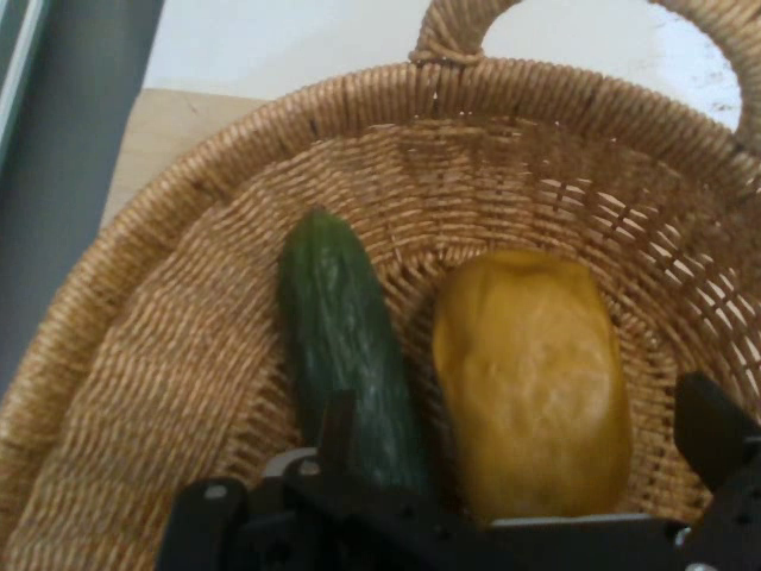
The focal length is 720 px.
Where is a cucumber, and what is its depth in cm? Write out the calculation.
Position in the image: (343, 339)
Opposite edges: (289, 375), (400, 346)
Size in the image = √((400 − 289)² + (375 − 346)²) = 115 px
Actual size ≈ 3.8 cm
Distance from the camera = focal length × actual size / size in the image = 720 × 3.8 / 115 = 23.8 cm
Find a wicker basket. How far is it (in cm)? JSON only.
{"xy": [156, 356], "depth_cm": 25.1}
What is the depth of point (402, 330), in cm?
26.5
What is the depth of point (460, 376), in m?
0.213
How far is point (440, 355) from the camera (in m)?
0.222
